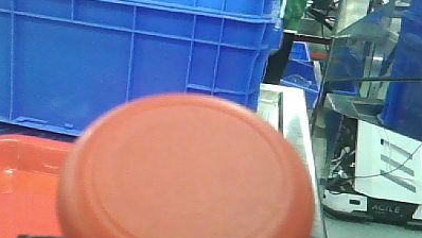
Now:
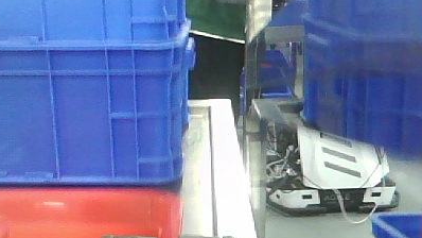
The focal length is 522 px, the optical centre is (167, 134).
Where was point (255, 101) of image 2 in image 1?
[330, 96]
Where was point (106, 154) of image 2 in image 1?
hidden
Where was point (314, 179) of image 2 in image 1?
[366, 185]
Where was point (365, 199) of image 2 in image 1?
[415, 215]
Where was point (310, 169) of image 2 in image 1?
[363, 175]
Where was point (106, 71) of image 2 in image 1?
[191, 37]
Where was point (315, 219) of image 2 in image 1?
[359, 226]
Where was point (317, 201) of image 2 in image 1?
[364, 208]
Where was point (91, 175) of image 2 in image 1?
hidden
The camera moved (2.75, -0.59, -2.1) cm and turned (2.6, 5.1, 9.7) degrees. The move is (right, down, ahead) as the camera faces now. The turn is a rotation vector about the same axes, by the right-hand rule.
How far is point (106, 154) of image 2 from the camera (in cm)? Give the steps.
Same point in image 1: hidden, so can't triangulate
Depth ≈ 59.5 cm
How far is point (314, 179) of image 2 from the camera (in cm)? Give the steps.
Same point in image 1: (366, 185)
Lens distortion: small
Without the rotation = (366, 185) rotated by (-2.6, -5.1, -9.7) degrees = (323, 177)
Parallax in x = 323 - 314 = 9 px, too small to triangulate
Depth ≈ 235.3 cm
